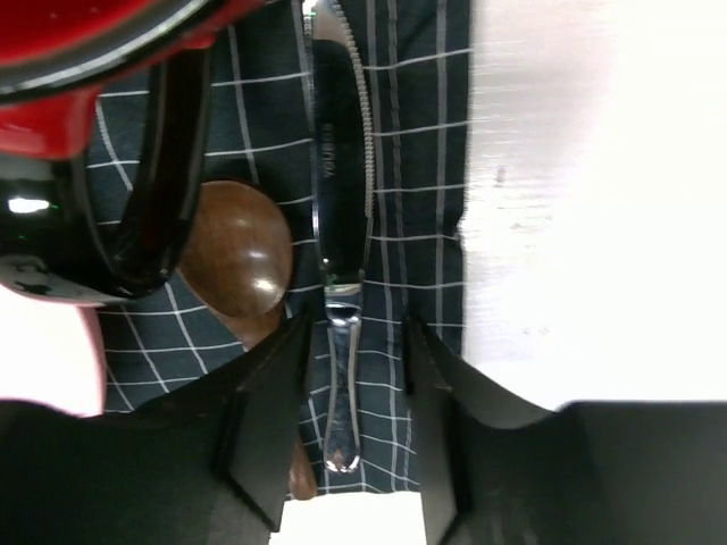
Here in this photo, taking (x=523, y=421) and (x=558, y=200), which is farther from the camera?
(x=558, y=200)

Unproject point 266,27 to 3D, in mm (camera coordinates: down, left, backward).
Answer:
(-56, 25, -102)

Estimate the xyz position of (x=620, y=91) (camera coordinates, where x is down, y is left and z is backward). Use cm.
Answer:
(-4.8, -6.7, -11.9)

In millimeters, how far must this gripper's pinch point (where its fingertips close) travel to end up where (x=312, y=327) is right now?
15

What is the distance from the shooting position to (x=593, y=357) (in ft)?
0.579

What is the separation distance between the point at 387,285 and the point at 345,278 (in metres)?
0.013

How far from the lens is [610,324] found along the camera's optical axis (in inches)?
6.59

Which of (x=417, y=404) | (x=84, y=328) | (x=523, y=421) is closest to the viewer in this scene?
(x=523, y=421)

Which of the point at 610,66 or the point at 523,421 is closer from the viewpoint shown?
the point at 523,421

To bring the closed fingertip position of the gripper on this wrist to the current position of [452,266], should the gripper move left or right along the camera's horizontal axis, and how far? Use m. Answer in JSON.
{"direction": "right", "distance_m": 0.030}

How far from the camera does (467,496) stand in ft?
0.193

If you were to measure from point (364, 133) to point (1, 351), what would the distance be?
0.407 ft

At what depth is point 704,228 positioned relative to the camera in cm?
14.5

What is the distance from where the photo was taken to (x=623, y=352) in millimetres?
176

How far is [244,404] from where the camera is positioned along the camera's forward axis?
7.8 centimetres

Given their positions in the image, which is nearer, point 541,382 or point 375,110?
point 375,110

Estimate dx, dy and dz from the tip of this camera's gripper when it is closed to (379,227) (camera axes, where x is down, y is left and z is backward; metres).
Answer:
(-0.031, -0.008, 0.019)

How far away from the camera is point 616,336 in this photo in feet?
0.561

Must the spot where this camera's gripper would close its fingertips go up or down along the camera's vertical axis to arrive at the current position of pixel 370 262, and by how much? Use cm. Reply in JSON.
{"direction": "up", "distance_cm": 2.1}

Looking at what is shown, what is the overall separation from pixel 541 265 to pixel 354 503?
0.160 meters

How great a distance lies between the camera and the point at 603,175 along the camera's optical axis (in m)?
0.133

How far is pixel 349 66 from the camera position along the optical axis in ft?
0.347

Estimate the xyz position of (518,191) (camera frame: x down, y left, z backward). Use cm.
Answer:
(-2.4, -4.4, -13.5)

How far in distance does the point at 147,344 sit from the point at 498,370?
130 mm

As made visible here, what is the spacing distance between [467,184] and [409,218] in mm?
22

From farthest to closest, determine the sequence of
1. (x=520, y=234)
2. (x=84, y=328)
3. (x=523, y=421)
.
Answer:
(x=520, y=234) → (x=84, y=328) → (x=523, y=421)
